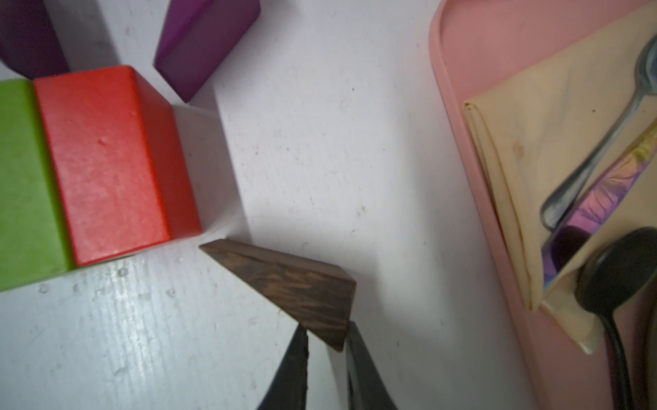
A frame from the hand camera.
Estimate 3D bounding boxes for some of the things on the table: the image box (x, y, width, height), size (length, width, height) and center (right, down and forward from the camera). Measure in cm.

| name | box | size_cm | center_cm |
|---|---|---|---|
| red block | [35, 66, 166, 200] | [5.8, 3.2, 2.9] | [-7.6, -1.3, 9.0] |

